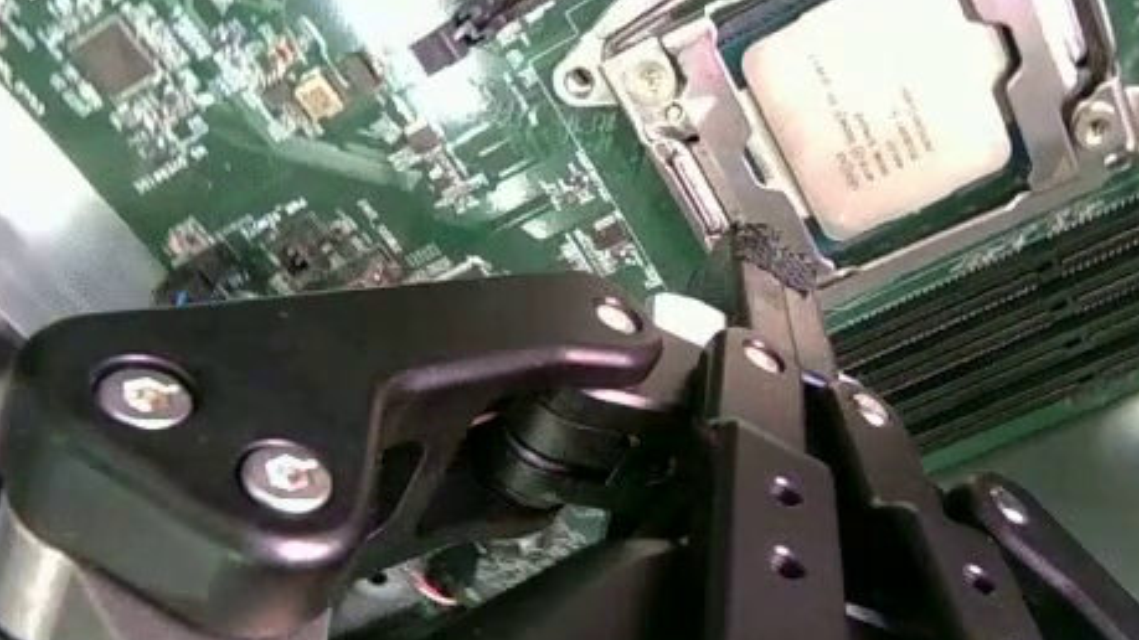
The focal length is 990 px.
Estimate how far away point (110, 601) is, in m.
0.07
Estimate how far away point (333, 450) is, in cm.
7.7
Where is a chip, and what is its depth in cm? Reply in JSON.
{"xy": [874, 90], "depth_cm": 17.6}
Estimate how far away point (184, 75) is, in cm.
18.2
